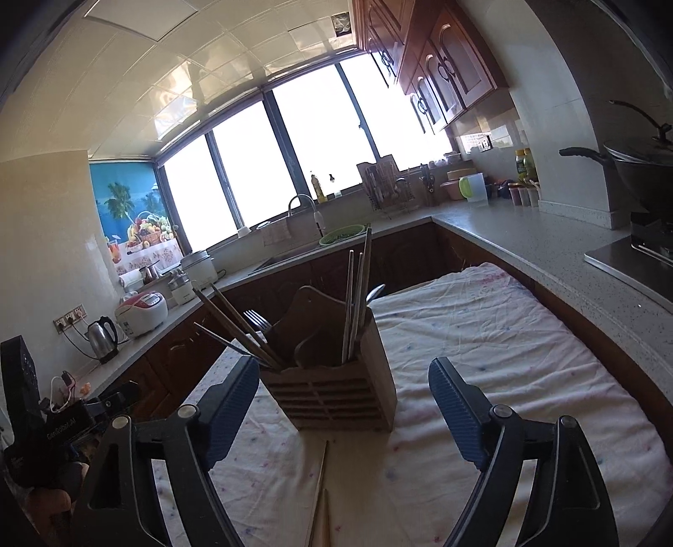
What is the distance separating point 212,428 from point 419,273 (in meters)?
1.420

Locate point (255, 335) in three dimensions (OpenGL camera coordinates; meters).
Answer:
(-0.106, -0.057, -0.304)

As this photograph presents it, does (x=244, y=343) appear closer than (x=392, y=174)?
Yes

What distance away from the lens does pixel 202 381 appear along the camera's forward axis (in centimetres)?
56.5

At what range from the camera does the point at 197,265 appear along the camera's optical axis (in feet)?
5.914

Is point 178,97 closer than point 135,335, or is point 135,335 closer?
point 135,335

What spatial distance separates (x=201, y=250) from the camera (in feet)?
6.071

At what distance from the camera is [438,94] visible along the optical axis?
99.5cm

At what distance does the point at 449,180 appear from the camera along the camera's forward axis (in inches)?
60.65

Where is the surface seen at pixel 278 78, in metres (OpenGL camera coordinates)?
(-0.545, 1.809, -1.638)

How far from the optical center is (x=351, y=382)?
26.2 centimetres

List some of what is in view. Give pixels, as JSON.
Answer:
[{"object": "fork", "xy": [257, 318]}]

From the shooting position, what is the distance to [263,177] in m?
2.016

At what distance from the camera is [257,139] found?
1897 millimetres

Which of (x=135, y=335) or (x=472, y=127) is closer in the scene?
(x=135, y=335)

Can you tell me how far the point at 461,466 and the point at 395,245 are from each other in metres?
1.246

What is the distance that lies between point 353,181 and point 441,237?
1.029m

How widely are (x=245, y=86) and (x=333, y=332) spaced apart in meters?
2.375
